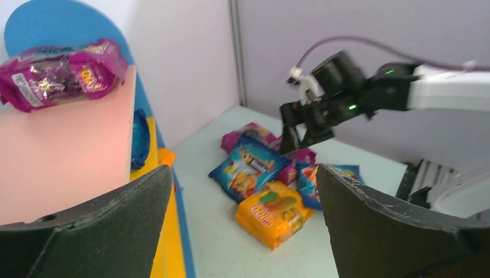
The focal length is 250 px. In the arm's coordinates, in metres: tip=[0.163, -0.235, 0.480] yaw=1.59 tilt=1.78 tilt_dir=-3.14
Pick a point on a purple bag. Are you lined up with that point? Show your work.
Purple bag: pixel (53, 75)
Spot straight below the gripper: (253, 241)
Gap right in the picture ≈ -0.286 m
Gap up in the picture ≈ 0.239 m
Picture right, in the arm's axes = (cos(yaw), sin(yaw)) = (cos(1.59), sin(1.59)) = (-0.019, 1.000)
Picture up, in the arm's axes = (-sin(yaw), cos(yaw)) = (-1.000, -0.019)
Move = gap right · picture right + gap up · picture up = -0.286 · (-0.019, 1.000) + 0.239 · (-1.000, -0.019) = (-0.234, -0.291) m
Goal = tip + move = (0.163, -0.235) + (-0.234, -0.291) = (-0.071, -0.526) m
Distance to move = √((-0.234)² + (-0.291)²) = 0.373 m
Lined up (within 0.02 m)? 0.373 ≥ 0.02, so no
